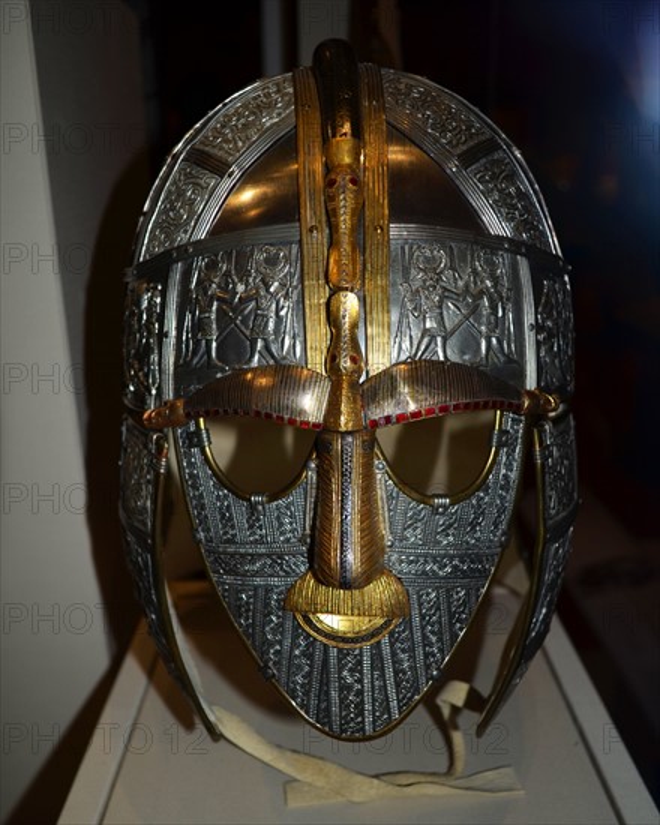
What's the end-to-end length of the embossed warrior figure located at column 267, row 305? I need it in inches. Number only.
1.8

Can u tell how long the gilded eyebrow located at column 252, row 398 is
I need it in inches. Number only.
2.9

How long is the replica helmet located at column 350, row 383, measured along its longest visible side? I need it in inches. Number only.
11.9

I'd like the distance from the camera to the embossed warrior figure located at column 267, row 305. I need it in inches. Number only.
20.4

